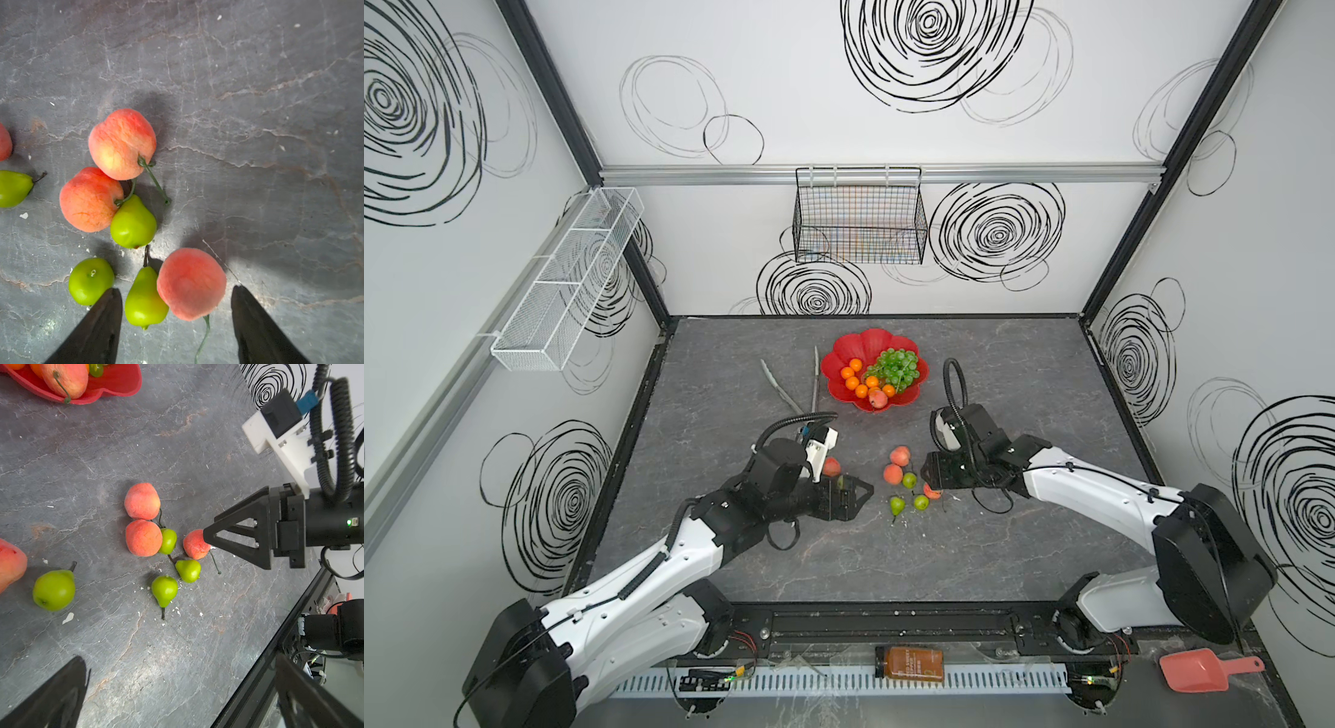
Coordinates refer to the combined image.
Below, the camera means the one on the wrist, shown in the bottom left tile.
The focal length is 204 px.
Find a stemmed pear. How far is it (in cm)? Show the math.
Location: (54, 589)
Opposite edges: (50, 571), (65, 606)
Size in the image = sqrt((65 - 50)^2 + (606 - 571)^2) = 38 px
Actual size: about 3.1 cm
Depth = focal length * actual size / size in the image = 204 * 3.1 / 38 = 16.6 cm
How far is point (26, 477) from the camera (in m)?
0.200
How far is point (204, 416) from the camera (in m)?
0.421
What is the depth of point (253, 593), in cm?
37.3
